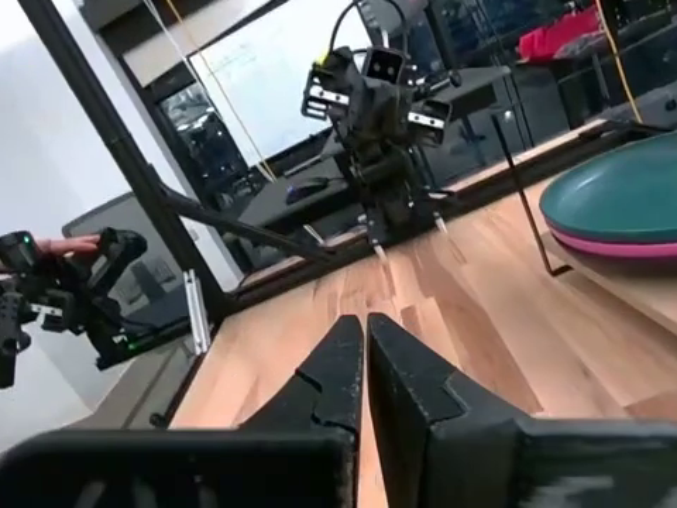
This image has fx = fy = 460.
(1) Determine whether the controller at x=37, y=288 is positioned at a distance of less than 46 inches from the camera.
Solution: Yes
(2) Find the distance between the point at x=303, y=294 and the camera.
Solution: 29.9 inches
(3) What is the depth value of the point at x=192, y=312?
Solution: 30.7 inches
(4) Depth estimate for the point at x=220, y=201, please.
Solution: 148.7 inches
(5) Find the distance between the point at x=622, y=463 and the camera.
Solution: 1.4 inches
